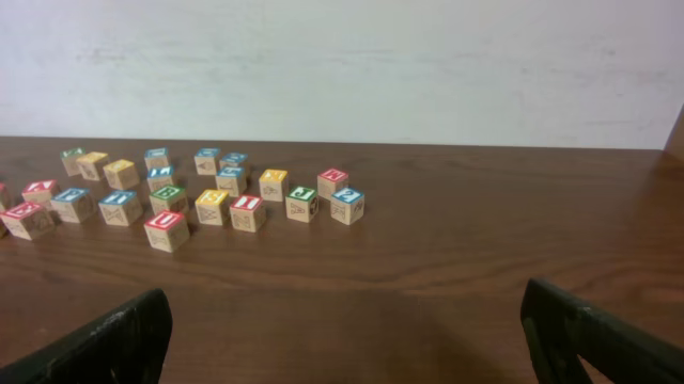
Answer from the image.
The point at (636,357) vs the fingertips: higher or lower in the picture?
Lower.
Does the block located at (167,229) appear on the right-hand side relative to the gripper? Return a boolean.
False
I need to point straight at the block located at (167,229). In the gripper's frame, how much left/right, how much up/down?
Left 17.7cm / down 11.2cm.
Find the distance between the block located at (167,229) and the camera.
Approximately 35.3cm.
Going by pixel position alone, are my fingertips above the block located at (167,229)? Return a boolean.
False.
